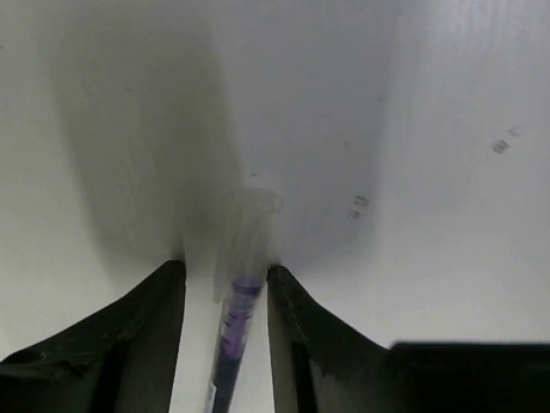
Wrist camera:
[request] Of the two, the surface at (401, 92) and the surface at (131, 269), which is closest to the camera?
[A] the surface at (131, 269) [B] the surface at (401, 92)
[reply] [B] the surface at (401, 92)
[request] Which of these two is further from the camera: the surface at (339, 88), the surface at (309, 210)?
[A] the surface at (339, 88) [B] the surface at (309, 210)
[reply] [B] the surface at (309, 210)
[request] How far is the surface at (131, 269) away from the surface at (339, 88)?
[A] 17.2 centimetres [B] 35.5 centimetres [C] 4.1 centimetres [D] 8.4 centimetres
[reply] [D] 8.4 centimetres
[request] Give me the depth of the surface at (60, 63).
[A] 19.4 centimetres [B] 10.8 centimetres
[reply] [B] 10.8 centimetres
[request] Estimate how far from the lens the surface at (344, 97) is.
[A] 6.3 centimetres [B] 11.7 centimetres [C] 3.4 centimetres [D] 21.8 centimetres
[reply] [B] 11.7 centimetres
